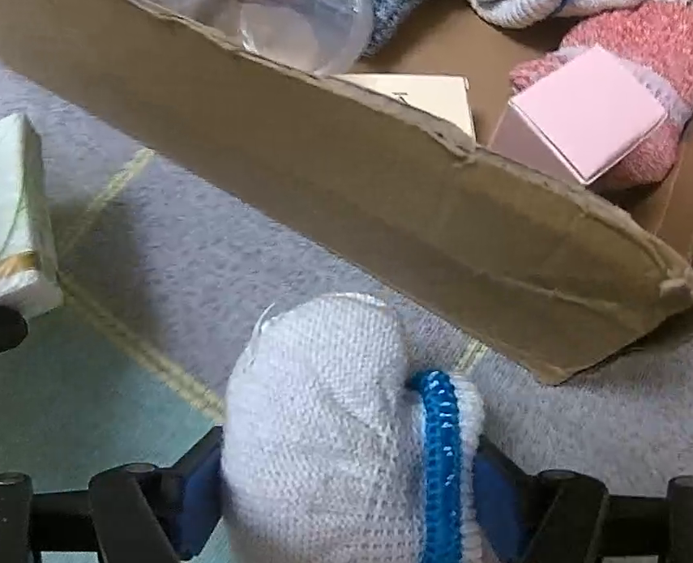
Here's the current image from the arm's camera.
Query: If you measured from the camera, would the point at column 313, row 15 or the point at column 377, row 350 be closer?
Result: the point at column 377, row 350
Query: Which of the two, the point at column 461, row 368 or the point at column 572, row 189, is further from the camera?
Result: the point at column 461, row 368
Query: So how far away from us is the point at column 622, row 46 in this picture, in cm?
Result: about 20.7cm
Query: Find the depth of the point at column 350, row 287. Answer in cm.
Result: about 21.8cm
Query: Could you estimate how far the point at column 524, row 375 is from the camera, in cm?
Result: about 20.7cm
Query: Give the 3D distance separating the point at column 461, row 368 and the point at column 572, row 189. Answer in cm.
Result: about 10.6cm
